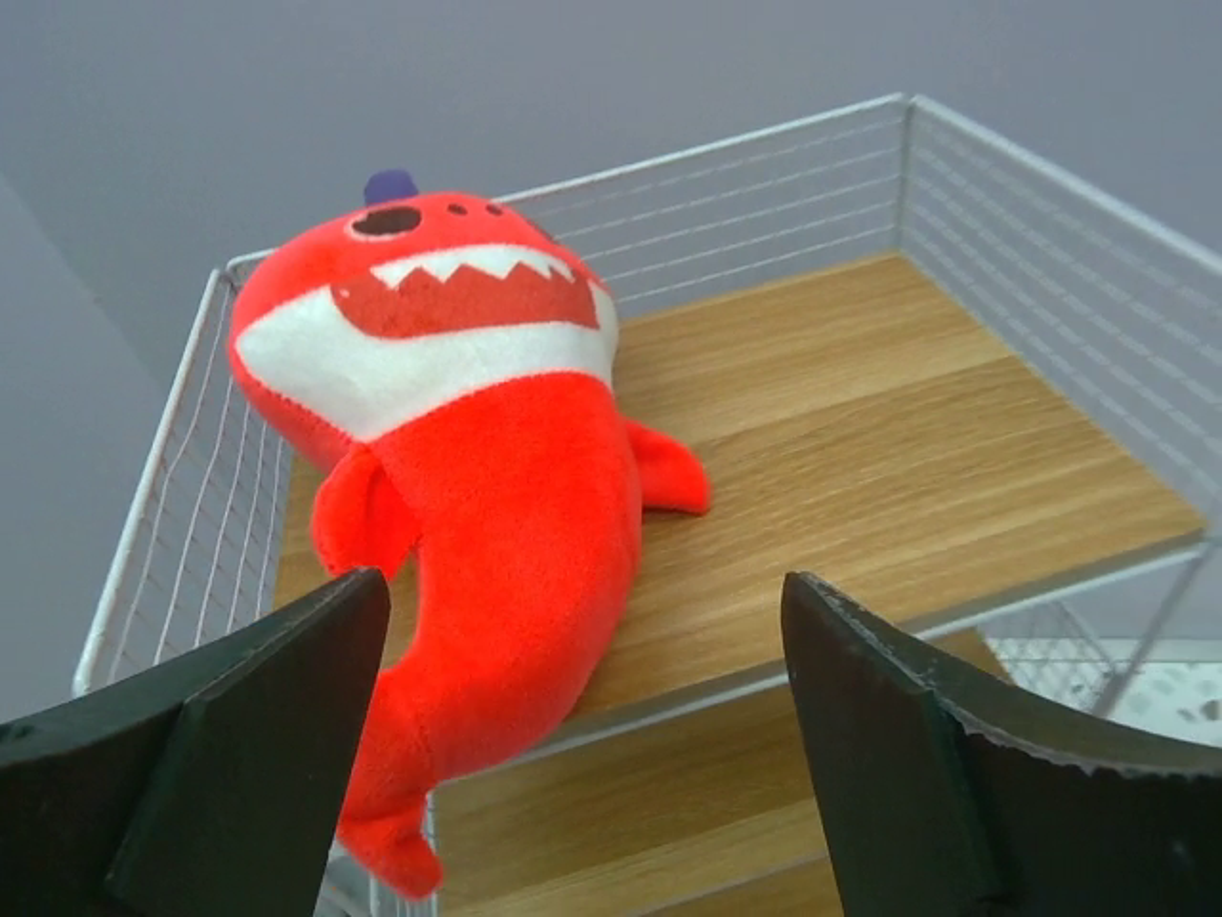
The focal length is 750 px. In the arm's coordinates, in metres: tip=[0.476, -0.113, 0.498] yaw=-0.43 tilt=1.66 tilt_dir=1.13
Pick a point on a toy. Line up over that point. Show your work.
Toy: pixel (422, 342)
Where the gripper would land: (633, 747)
Error right in the picture ≈ -0.047 m
Error up in the picture ≈ 0.085 m
Picture right, in the arm's axes = (cos(yaw), sin(yaw)) = (cos(-0.43), sin(-0.43)) = (0.909, -0.417)
Picture up, in the arm's axes = (-sin(yaw), cos(yaw)) = (0.417, 0.909)
Move = error right · picture right + error up · picture up = -0.047 · (0.909, -0.417) + 0.085 · (0.417, 0.909) = (-0.007, 0.097) m
New position = tip + move = (0.476, -0.113) + (-0.007, 0.097) = (0.469, -0.016) m
Length of the move = √((-0.007)² + 0.097²) = 0.097 m
Lined up already (within 0.02 m)? 0.097 ≥ 0.02, so no
